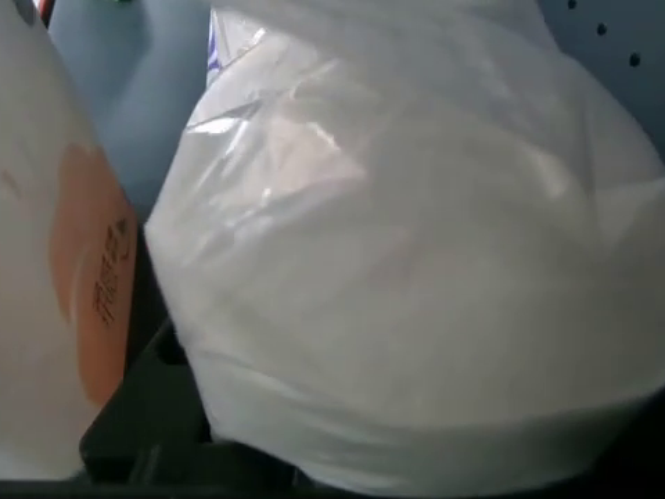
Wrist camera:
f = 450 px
Who's farther from the camera here, the point at (583, 25) or the point at (112, 354)?
(A) the point at (112, 354)
(B) the point at (583, 25)
-> B
Okay, the point at (22, 355) versus the point at (99, 318): which one's closer to the camera?
(A) the point at (22, 355)
(B) the point at (99, 318)
-> A
The point at (112, 354) to the point at (596, 54), how far?
(A) 13.7 cm
(B) 26.5 cm
(C) 7.1 cm
(D) 51.3 cm
-> B
does the camera sit more than 69 cm from the point at (155, 104)
(A) Yes
(B) No
-> B
